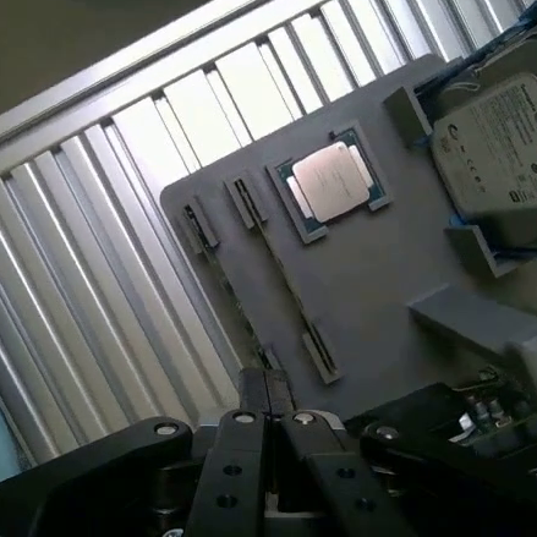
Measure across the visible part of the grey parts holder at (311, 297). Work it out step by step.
Physical span ≈ 17.0 cm
Edge pixels: (225, 326), (452, 211)
Apparent span = √((452 - 225)² + (326 - 211)²) = 254 px
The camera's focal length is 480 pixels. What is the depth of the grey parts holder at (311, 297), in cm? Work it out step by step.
Distance from the camera = focal length × physical span / apparent span = 480 × 17.0 / 254 = 32.1 cm
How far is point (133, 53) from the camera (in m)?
0.33
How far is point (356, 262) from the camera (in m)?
0.32
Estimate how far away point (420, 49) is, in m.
0.32
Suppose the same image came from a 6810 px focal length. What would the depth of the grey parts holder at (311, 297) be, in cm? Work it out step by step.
Distance from the camera = focal length × physical span / apparent span = 6810 × 17.0 / 254 = 455.8 cm
